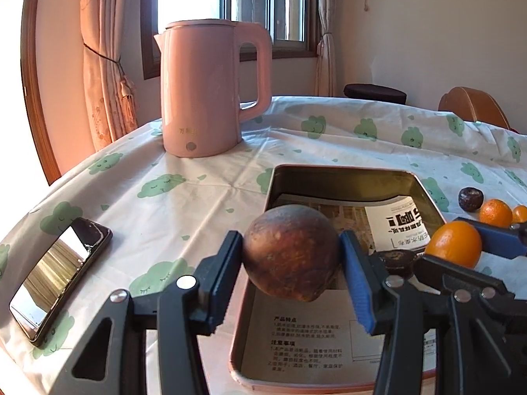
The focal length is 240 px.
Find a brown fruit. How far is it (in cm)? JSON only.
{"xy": [292, 256], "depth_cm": 9.6}
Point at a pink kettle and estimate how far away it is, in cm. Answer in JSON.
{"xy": [200, 104], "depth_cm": 33.0}
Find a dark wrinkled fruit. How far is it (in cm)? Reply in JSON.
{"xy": [470, 198], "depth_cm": 23.7}
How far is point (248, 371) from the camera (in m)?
0.107
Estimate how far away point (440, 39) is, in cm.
178.6
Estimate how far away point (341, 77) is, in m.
2.471
